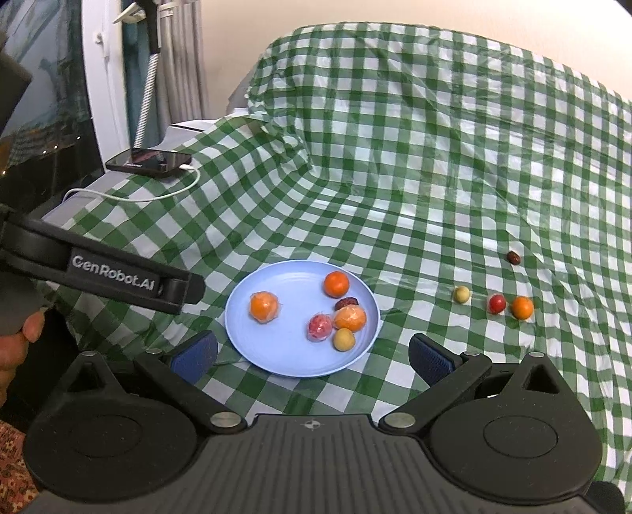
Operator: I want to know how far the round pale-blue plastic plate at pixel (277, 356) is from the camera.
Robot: 33.9 centimetres
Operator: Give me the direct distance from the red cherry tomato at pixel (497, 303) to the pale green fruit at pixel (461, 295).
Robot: 6.0 centimetres
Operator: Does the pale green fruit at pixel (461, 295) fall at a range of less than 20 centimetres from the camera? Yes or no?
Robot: no
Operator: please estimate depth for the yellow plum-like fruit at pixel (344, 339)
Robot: 34.2 centimetres
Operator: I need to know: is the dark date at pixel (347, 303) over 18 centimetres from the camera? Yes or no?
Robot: yes
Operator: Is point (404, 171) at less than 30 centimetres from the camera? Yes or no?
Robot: no
